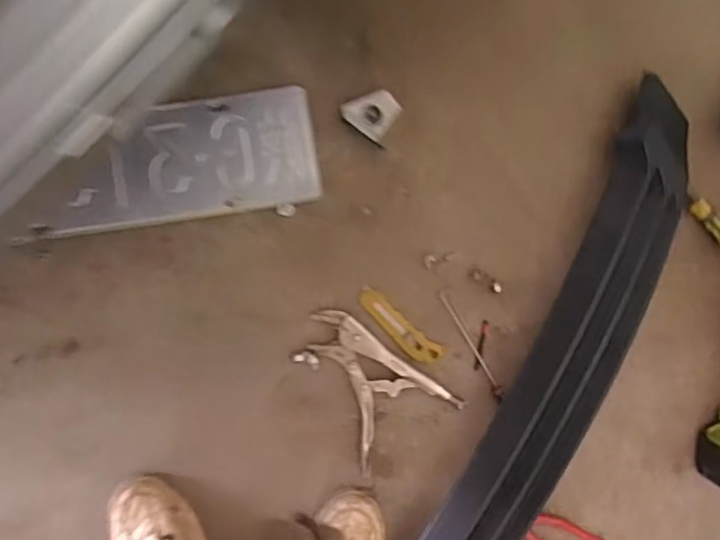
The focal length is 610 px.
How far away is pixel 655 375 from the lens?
84.2cm

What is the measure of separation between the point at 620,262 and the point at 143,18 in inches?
24.99

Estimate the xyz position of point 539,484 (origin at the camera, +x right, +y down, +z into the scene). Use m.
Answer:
(0.227, 0.271, 0.768)

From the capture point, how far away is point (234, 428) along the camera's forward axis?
0.785 meters

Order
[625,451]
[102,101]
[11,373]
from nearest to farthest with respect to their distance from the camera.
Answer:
1. [102,101]
2. [11,373]
3. [625,451]

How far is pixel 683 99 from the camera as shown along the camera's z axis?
0.802 meters

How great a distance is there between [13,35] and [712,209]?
0.822 meters

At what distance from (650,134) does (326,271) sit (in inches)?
17.05

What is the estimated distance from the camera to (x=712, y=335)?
837mm

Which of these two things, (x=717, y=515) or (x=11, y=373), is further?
(x=717, y=515)

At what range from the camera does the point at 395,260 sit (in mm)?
773

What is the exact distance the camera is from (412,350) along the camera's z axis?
78.3 cm

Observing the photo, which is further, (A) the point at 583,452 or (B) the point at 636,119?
(A) the point at 583,452

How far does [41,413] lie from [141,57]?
55.8 centimetres

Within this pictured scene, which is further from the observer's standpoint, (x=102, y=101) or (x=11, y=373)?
(x=11, y=373)

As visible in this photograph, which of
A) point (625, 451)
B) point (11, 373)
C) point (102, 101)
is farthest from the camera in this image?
point (625, 451)

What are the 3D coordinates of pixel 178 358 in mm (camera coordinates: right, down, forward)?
(-230, 112, 768)

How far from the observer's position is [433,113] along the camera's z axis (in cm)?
76.2

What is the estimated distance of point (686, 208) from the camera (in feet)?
2.648

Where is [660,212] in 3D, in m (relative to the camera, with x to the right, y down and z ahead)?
(0.379, -0.072, 0.764)

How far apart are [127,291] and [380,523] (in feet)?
1.413

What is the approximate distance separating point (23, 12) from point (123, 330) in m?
0.571

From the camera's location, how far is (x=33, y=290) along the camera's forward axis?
71.2 cm
